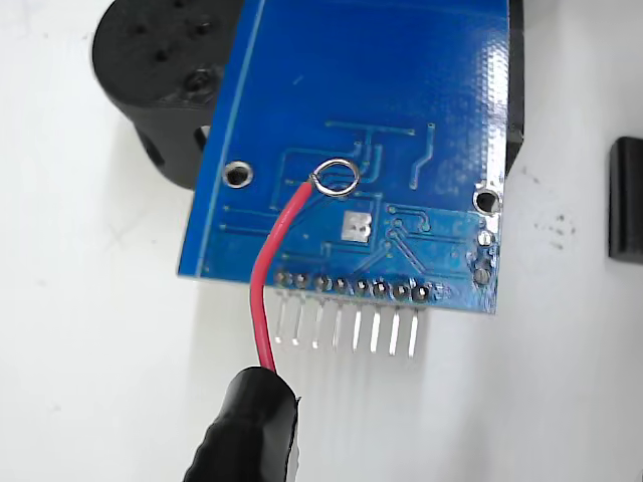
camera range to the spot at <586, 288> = 25.4 cm
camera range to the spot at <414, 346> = 25.3 cm
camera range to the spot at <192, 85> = 20.8 cm
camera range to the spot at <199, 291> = 26.6 cm
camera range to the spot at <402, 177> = 18.9 cm
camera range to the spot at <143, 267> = 27.1 cm
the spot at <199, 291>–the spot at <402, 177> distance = 11.2 cm
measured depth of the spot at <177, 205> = 27.8 cm
